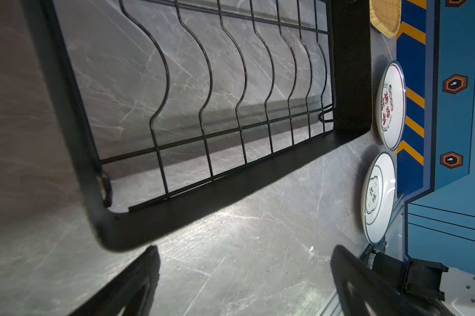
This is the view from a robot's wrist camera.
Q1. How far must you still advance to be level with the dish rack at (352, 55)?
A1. 195 millimetres along the approach axis.

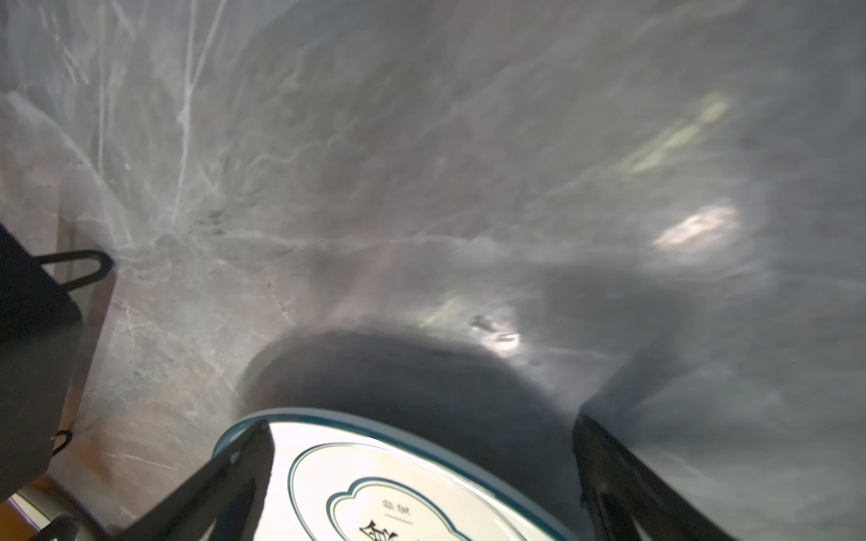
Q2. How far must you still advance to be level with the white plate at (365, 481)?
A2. 19 millimetres along the approach axis.

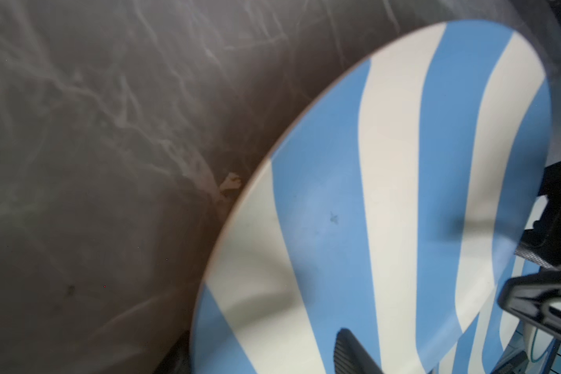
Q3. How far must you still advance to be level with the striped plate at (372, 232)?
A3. 25 millimetres along the approach axis.

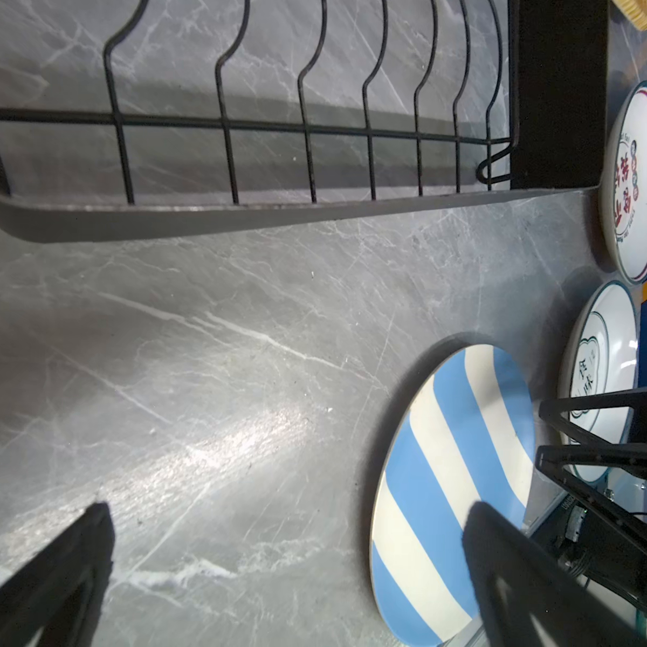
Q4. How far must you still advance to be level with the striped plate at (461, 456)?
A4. 137 millimetres along the approach axis.

